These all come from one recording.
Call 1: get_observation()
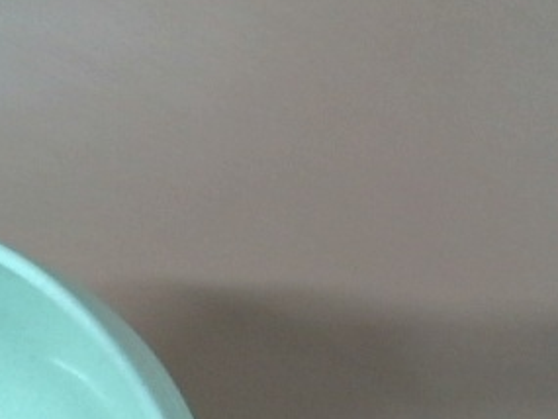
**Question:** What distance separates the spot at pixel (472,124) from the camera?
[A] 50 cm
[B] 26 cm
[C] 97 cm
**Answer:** B

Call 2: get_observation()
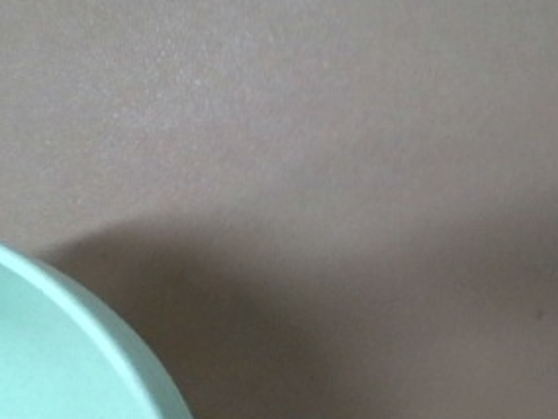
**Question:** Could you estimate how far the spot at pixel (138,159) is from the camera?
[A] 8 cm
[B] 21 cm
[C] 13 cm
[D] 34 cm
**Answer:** B

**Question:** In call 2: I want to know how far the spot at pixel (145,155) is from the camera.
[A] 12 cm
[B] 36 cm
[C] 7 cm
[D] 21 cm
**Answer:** D

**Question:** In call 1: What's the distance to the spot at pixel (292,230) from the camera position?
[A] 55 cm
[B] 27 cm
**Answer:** B

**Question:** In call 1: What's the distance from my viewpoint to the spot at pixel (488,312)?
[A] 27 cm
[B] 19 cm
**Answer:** A

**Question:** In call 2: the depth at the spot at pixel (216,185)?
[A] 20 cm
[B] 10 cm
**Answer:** A

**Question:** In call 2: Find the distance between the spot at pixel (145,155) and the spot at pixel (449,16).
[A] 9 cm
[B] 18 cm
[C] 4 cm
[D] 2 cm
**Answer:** A

